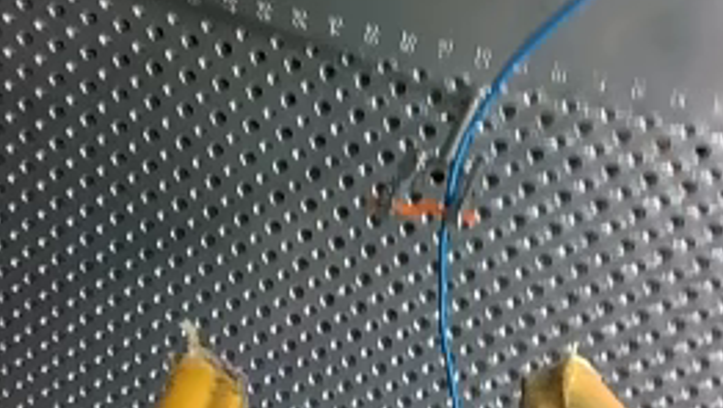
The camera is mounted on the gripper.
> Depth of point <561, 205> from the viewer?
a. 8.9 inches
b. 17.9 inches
b. 17.9 inches
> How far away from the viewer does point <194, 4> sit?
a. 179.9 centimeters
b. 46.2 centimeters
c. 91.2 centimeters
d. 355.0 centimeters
b. 46.2 centimeters
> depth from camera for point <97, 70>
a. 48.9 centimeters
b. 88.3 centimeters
a. 48.9 centimeters
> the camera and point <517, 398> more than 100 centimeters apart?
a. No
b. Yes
a. No
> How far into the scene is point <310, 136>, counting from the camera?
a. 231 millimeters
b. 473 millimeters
b. 473 millimeters
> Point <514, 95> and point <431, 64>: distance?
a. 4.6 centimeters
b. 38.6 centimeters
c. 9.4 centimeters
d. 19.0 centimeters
a. 4.6 centimeters
